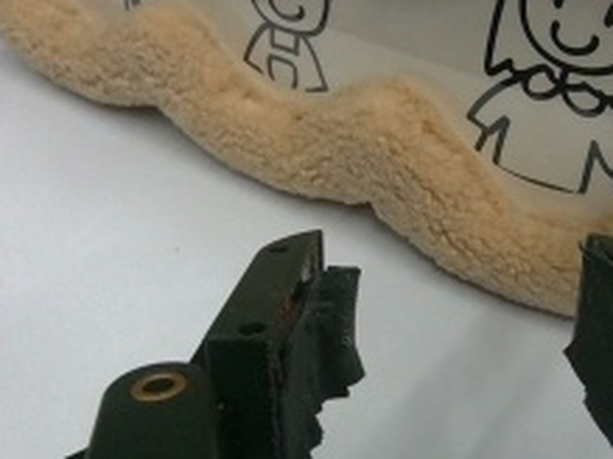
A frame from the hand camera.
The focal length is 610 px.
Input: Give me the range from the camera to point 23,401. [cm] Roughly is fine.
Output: 17
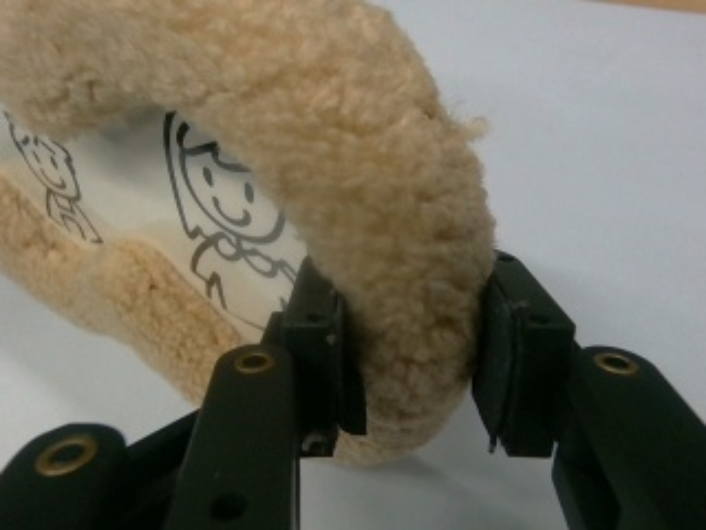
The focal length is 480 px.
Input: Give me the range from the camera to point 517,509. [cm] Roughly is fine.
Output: 14
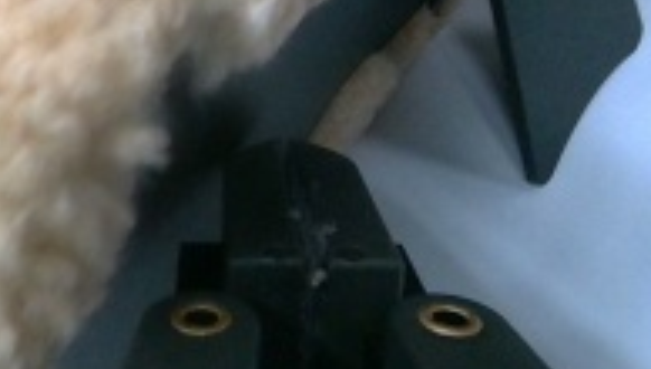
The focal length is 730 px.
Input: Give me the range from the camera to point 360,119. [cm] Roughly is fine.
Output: 18
